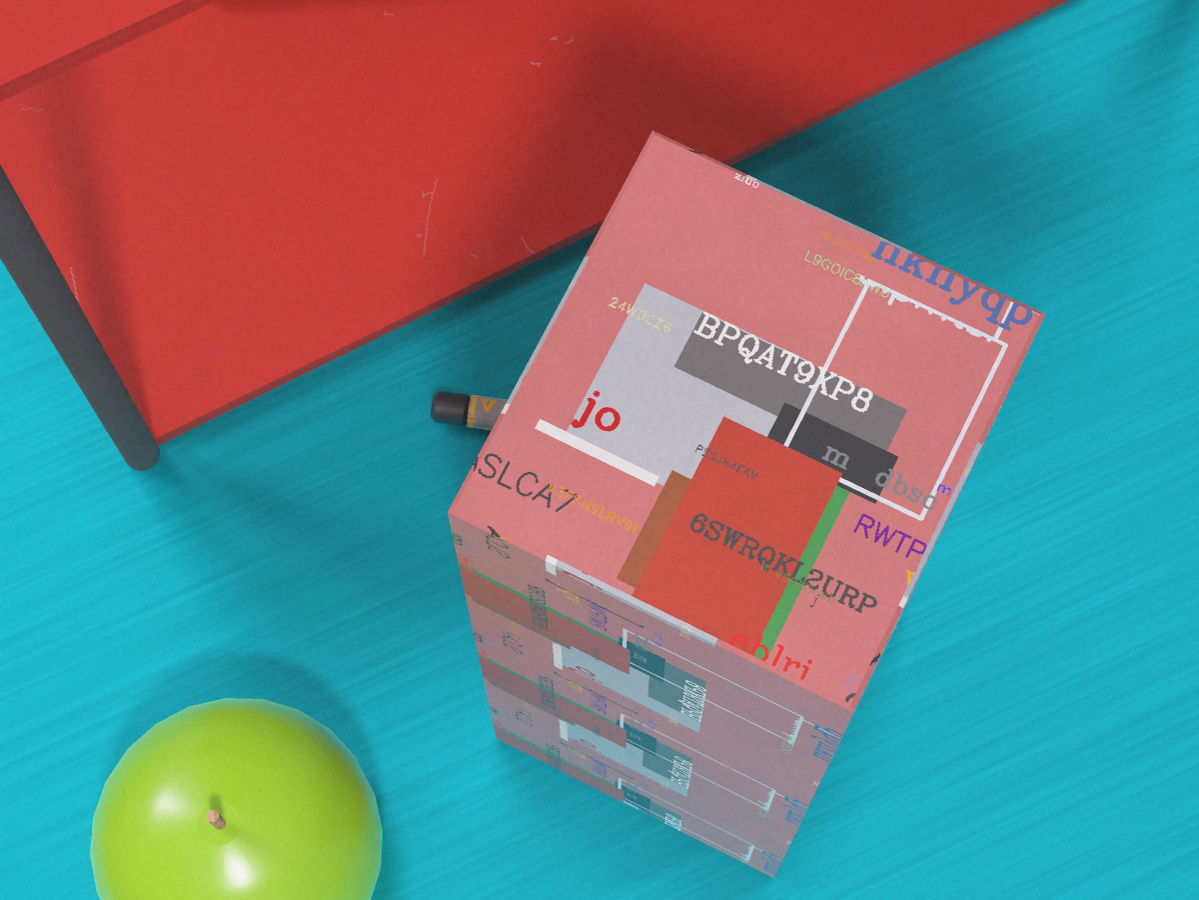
Measured from the camera, the spot at x=772, y=857 is 57.1 centimeters away.
Between the box located at x=721, y=494 and the spot at x=949, y=148, the object deeper in the scene is the spot at x=949, y=148.
Looking through the camera, the spot at x=1055, y=134 is about 64.6 centimeters away.
The depth gap between the spot at x=111, y=896 and the farther spot at x=473, y=127 is 8.6 centimeters.
Relative to the camera, the spot at x=210, y=733 sits at a depth of 55.5 centimeters.
The estimated depth of the spot at x=752, y=260 from the camera is 42.7 centimeters.
As the crow flies, the box located at x=721, y=494 to the spot at x=210, y=733 is 17.7 centimeters.
